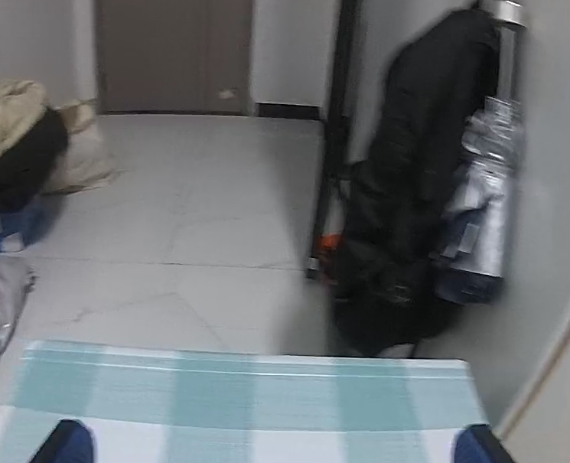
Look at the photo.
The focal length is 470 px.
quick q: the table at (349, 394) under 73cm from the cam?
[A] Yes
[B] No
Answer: A
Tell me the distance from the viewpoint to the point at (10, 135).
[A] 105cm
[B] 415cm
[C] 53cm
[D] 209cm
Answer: A
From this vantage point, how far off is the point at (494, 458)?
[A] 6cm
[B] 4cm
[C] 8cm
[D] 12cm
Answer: C
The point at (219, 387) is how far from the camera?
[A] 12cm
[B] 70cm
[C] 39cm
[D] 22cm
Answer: C
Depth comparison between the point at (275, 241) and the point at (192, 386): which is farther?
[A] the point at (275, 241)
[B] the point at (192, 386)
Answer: A
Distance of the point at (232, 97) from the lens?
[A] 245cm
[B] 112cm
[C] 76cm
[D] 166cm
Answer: A
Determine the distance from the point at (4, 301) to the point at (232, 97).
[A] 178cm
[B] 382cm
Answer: A
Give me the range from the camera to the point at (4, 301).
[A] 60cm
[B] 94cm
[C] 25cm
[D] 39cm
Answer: B
